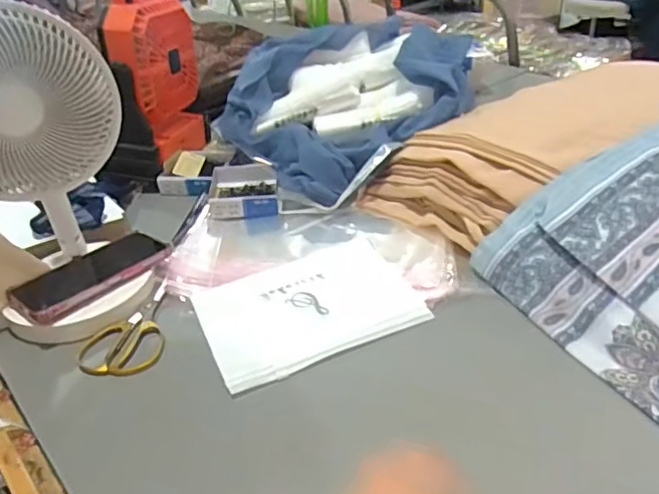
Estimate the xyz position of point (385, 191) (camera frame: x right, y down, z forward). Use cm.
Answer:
(8.0, -7.9, 81.2)

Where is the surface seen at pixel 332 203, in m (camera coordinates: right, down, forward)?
(0.004, -0.062, 0.809)

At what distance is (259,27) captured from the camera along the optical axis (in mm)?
2332

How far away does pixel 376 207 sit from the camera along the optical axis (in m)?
0.814

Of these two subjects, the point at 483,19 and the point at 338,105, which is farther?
the point at 483,19

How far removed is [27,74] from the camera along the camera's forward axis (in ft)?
1.932

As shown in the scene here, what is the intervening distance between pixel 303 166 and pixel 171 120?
0.264 meters

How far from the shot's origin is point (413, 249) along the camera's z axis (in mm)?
703

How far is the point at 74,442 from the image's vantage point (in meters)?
0.524

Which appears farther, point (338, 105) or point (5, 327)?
point (338, 105)

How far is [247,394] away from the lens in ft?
1.793

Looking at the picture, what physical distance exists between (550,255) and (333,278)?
248 mm

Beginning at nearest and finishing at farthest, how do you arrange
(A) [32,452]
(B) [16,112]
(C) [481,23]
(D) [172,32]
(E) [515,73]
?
(A) [32,452] → (B) [16,112] → (D) [172,32] → (E) [515,73] → (C) [481,23]

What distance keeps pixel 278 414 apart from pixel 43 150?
0.375 meters

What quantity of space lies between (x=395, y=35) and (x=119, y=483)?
3.079 feet

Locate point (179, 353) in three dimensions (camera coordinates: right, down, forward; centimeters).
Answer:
(-15.3, 11.0, 59.8)

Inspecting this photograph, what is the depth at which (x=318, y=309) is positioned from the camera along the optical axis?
2.108ft

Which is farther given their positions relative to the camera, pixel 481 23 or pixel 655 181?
pixel 481 23

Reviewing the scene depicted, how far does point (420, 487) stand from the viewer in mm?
390

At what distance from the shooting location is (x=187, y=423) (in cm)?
53.2

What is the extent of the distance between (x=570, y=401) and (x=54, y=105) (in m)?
0.583

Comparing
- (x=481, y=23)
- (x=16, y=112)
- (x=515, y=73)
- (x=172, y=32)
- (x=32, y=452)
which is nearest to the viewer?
(x=32, y=452)

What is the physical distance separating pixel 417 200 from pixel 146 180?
47.1cm
